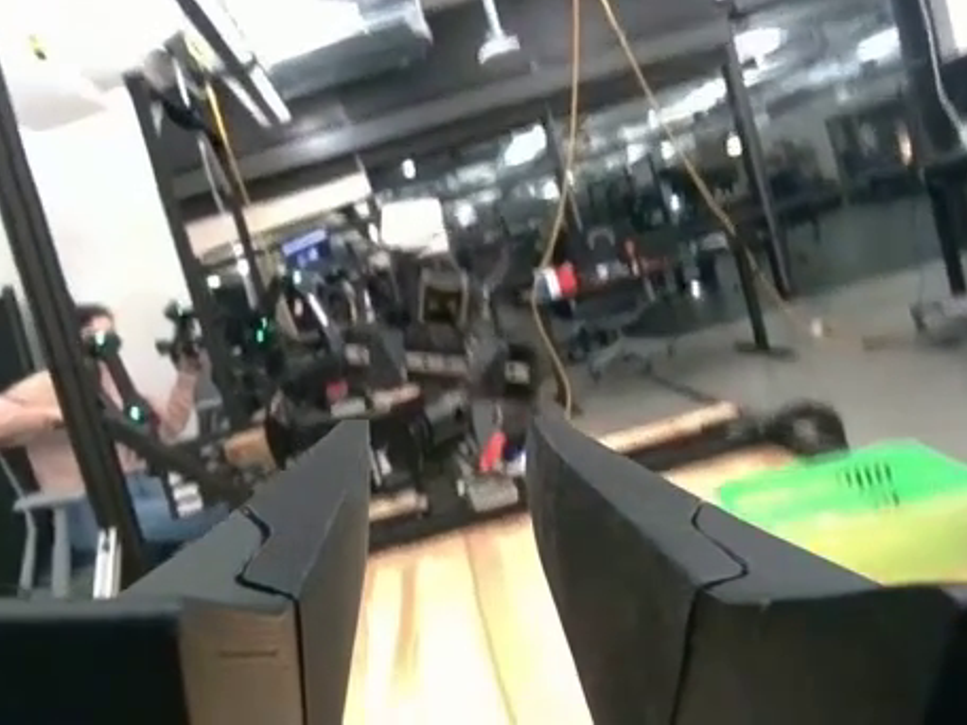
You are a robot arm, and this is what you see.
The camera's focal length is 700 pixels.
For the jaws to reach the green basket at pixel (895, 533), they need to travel thirty centimetres right, twenty centimetres down and twenty-six centimetres forward.
